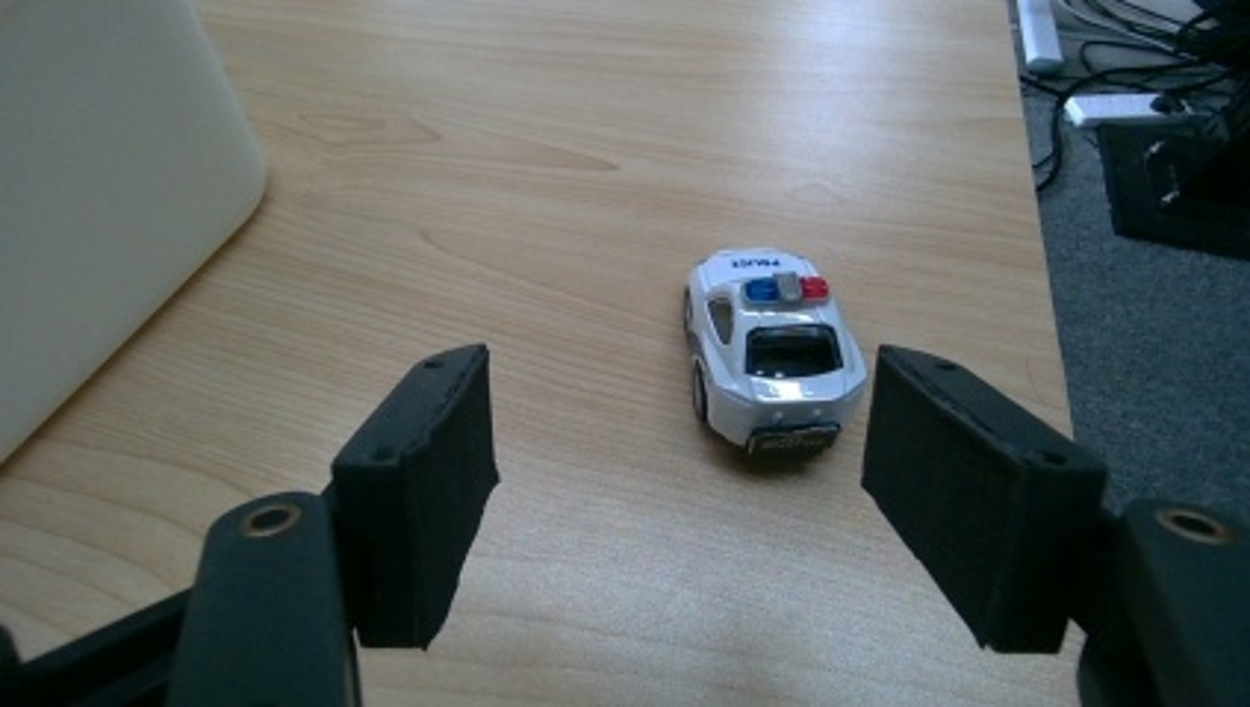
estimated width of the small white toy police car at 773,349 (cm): 4.0
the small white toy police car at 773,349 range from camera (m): 0.157
